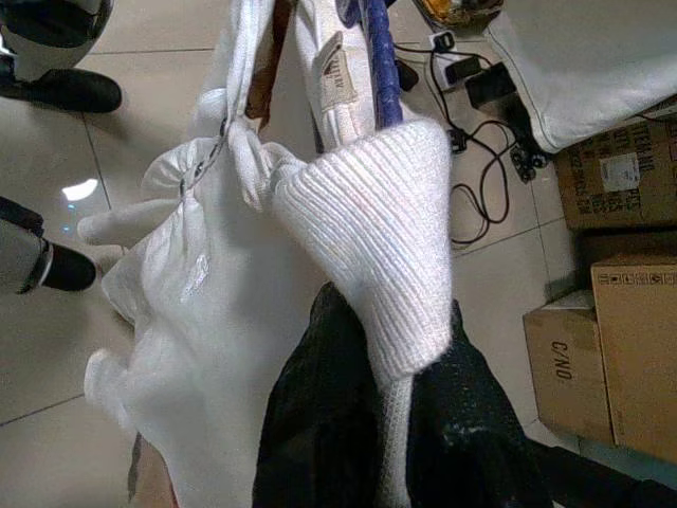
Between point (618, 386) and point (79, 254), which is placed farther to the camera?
point (618, 386)

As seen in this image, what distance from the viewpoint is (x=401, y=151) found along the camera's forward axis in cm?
6.3

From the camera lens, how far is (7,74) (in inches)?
24.53

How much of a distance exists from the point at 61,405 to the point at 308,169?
0.837 metres

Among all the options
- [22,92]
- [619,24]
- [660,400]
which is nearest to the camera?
[619,24]

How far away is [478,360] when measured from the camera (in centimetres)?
6.2

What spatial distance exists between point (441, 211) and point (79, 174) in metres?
0.813

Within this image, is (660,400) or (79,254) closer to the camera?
(79,254)

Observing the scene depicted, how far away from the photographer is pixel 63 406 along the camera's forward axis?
0.708 metres

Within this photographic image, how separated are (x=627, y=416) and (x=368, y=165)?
122.1 cm

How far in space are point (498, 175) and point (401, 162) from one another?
47.50 inches

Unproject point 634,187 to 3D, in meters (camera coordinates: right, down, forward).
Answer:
(0.776, -0.162, 1.106)

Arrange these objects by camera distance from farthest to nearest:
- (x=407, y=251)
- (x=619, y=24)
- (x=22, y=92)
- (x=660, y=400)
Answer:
(x=660, y=400) > (x=22, y=92) > (x=619, y=24) > (x=407, y=251)

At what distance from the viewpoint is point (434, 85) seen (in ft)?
3.552

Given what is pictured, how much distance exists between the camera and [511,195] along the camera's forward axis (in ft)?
3.911

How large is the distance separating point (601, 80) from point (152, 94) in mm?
733

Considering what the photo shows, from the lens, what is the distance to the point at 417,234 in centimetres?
6.1

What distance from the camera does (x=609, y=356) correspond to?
1.005 m

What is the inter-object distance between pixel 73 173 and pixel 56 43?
315mm

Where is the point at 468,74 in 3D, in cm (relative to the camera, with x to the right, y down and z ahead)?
(32.0, -43.4, 104.4)

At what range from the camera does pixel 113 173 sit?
2.454 ft

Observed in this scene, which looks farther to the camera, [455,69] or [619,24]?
[455,69]

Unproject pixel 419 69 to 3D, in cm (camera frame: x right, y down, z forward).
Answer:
(20.2, -45.5, 106.3)
